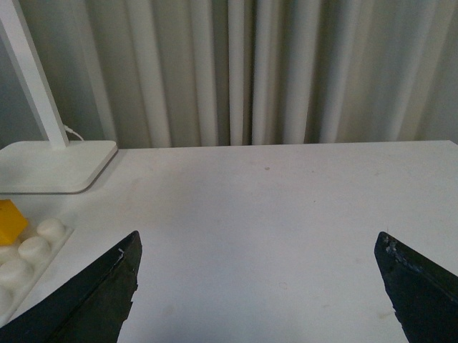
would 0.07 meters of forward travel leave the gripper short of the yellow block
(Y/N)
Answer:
Y
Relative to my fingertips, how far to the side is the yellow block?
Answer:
Left 0.236 meters
